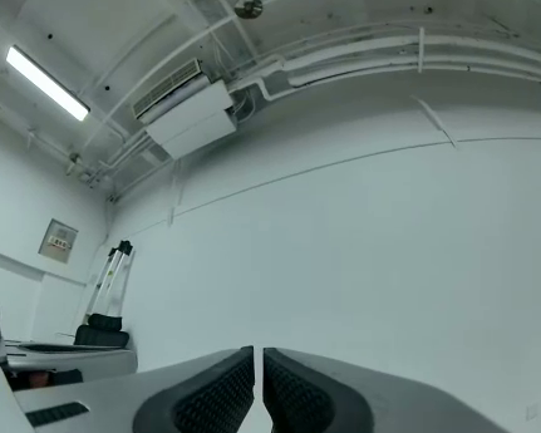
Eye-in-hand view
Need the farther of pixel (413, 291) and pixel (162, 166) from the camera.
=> pixel (162, 166)
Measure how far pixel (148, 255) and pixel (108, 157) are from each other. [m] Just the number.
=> 1.62
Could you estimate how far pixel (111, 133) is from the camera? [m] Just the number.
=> 1.80
